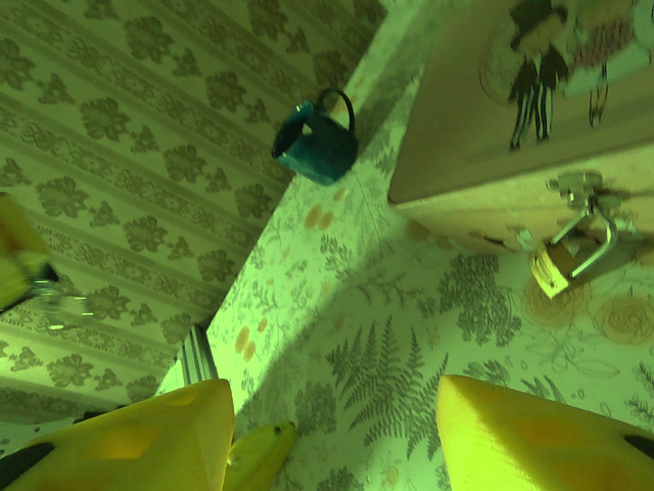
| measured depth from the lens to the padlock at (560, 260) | 225 millimetres |
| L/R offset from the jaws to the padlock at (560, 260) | Right by 131 millimetres |
